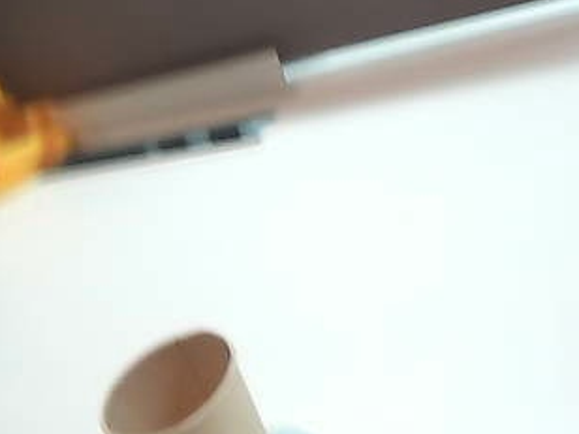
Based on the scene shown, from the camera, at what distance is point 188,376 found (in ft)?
1.52

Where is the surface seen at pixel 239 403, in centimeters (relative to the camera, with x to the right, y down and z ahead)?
(-2.4, 8.9, 42.1)

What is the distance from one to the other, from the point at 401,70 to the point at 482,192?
10.65 inches

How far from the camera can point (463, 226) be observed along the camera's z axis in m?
0.60

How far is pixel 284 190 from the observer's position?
756mm

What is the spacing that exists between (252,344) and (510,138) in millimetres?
258

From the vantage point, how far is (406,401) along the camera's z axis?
1.608 ft

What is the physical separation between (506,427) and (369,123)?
0.40m

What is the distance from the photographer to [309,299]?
1.990 ft

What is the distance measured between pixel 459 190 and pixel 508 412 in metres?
0.22

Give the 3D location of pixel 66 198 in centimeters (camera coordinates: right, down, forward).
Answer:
(-25.3, -2.1, 95.7)

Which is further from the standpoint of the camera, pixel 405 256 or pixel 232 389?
pixel 405 256

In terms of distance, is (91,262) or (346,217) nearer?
(346,217)

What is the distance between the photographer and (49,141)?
3.552ft

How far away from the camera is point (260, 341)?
0.59 metres

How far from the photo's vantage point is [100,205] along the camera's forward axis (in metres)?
0.90

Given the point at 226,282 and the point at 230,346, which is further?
the point at 226,282

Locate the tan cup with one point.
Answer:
(181, 406)
